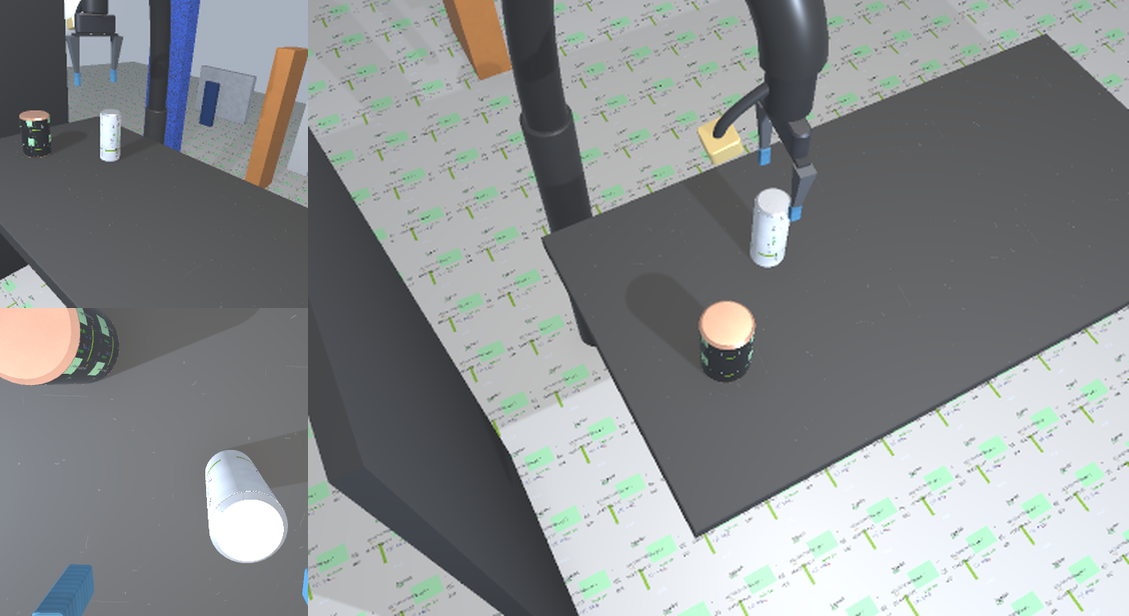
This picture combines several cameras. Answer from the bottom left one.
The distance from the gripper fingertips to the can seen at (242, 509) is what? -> 7.8cm
